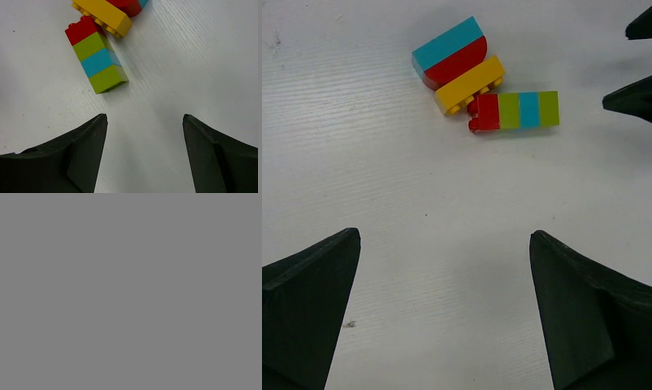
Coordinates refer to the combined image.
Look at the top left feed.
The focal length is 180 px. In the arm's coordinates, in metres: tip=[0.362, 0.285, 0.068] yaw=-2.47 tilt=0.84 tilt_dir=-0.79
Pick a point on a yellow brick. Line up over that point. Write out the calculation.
Yellow brick: pixel (100, 10)
Going straight down, the gripper lands at: (151, 109)
Gap right in the image ≈ -0.047 m
Gap up in the image ≈ 0.103 m
Image right, in the arm's axes = (cos(yaw), sin(yaw)) = (cos(-2.47), sin(-2.47)) = (-0.783, -0.622)
Image up, in the arm's axes = (-sin(yaw), cos(yaw)) = (0.622, -0.783)
Move = gap right × image right + gap up × image up = -0.047 × (-0.783, -0.622) + 0.103 × (0.622, -0.783) = (0.101, -0.051) m
Goal = tip + move = (0.362, 0.285) + (0.101, -0.051) = (0.463, 0.234) m
Distance to move = √(0.101² + (-0.051)²) = 0.113 m
Lined up before the move (within 0.02 m)? 0.113 ≥ 0.02, so no
